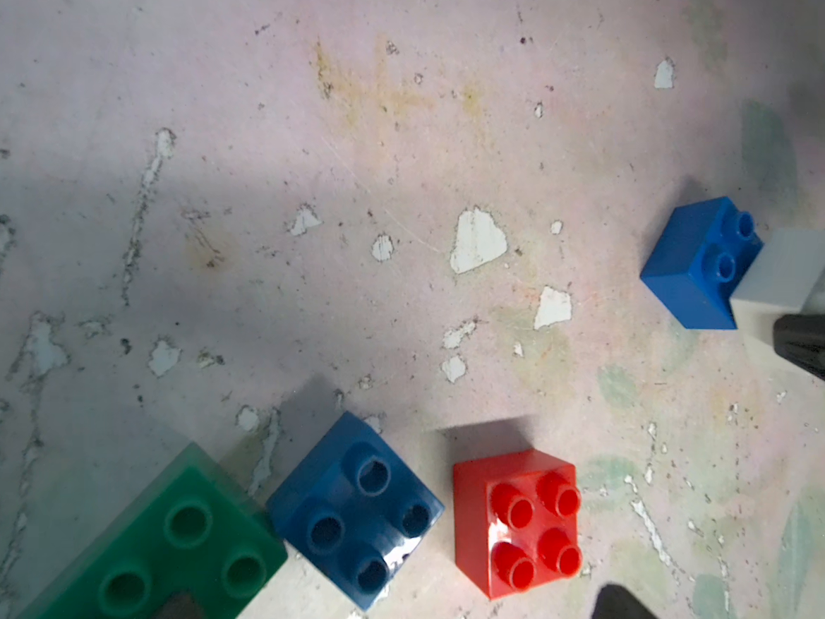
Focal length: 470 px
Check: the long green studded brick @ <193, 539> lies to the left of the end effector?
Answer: Yes
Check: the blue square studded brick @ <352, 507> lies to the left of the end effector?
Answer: Yes
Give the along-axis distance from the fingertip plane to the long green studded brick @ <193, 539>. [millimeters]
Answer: 6 mm from the fingertips.
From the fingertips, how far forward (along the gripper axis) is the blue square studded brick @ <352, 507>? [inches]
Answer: Around 0.8 in to go.
